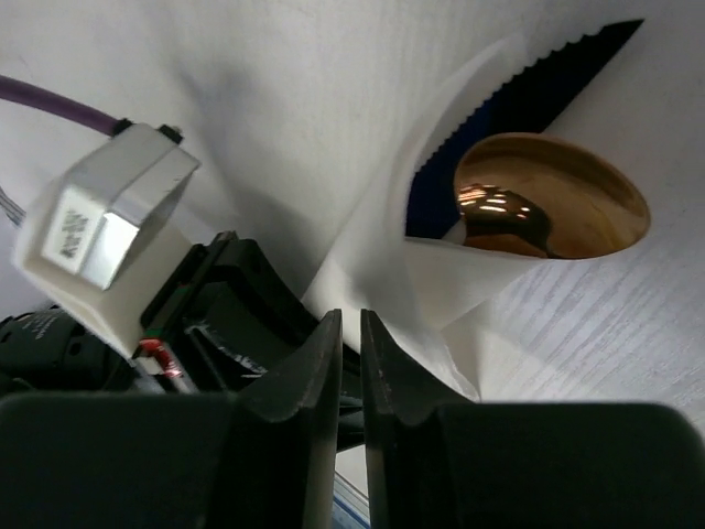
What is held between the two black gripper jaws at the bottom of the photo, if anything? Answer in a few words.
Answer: nothing
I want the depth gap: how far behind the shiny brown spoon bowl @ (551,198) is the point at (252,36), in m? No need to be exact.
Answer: 0.05
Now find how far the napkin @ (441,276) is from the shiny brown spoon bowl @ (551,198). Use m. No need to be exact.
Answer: 0.04
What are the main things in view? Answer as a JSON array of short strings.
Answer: ["black gripper jaws", "robot arm with a white housing", "cable", "white napkin-like wrap", "shiny spoon", "dark serrated blade", "white surface"]
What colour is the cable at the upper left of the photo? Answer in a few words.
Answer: purple
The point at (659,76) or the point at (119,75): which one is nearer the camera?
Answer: point at (659,76)
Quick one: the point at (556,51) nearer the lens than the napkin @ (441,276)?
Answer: Yes
